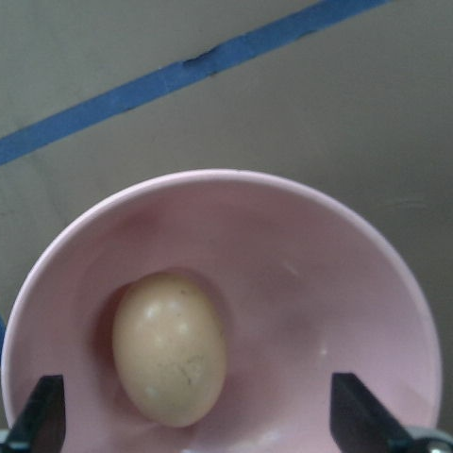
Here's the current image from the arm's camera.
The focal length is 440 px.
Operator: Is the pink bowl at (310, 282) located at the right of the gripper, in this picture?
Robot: yes
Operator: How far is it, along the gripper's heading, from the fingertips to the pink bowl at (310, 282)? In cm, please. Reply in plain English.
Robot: Projected onto the approach axis, the distance from the fingertips to the pink bowl at (310, 282) comes to 0.6 centimetres.
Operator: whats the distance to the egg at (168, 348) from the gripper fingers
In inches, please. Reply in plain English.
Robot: The distance from the fingertips to the egg at (168, 348) is 0.7 inches.
